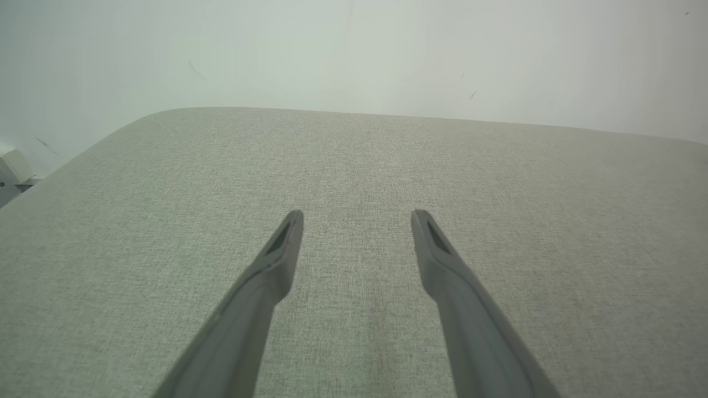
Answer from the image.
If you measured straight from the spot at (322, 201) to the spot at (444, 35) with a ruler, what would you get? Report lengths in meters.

0.475 meters.

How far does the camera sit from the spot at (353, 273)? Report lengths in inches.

7.2 inches.

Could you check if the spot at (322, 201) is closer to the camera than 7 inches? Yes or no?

No.

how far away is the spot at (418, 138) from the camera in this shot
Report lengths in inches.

13.6 inches.

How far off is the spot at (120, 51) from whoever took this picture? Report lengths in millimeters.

521 millimeters.

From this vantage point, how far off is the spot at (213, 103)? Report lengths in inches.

23.1 inches.

